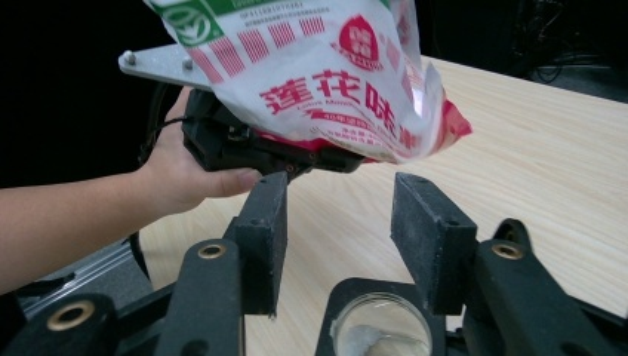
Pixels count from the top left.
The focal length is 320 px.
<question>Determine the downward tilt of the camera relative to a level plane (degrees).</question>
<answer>about 40 deg</answer>
